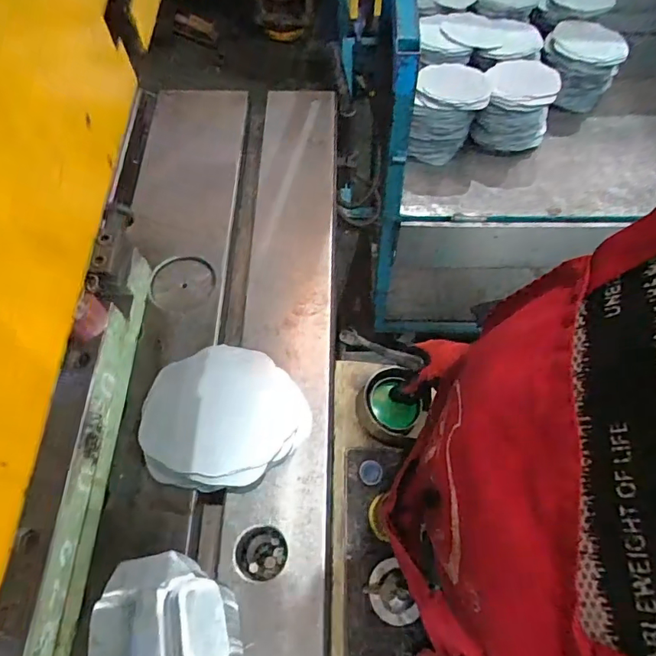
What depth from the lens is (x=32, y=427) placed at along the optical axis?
16.9cm

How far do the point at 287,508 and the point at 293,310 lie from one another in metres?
0.241

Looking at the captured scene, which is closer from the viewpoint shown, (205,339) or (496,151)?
(205,339)

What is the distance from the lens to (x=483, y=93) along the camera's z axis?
1061 millimetres

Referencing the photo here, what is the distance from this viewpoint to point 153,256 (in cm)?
67.0

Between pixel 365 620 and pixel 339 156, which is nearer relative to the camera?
pixel 365 620

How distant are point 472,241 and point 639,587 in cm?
98.4

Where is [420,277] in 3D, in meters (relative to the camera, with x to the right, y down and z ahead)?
(0.272, -0.148, 1.496)

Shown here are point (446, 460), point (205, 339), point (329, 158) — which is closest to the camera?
point (446, 460)

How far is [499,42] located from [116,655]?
1.228 m

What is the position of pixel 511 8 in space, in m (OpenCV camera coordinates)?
(0.401, -0.701, 1.108)

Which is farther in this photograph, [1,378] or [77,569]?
[77,569]

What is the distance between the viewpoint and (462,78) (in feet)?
3.551

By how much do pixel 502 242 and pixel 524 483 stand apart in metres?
0.959

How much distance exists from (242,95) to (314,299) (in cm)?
37.7

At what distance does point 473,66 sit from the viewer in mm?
1090

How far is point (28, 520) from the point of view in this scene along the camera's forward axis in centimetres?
44.9

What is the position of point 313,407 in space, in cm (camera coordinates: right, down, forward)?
(-1.6, 9.1, 58.3)

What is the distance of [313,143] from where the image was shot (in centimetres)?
79.2

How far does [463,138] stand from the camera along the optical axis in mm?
1102

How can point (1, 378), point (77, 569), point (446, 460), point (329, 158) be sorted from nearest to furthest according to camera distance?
point (1, 378) < point (446, 460) < point (77, 569) < point (329, 158)

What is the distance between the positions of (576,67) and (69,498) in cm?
121.4

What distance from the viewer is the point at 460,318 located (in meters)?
1.592
